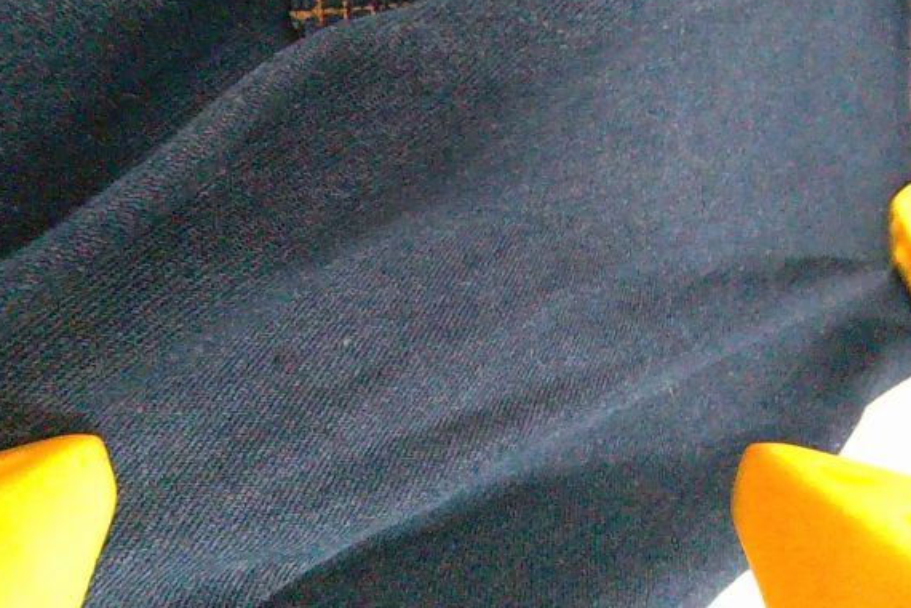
**I want to know the distance between the gripper fingertips and the denim at (429,300). Give it in centimetres.**
About 3.6 centimetres

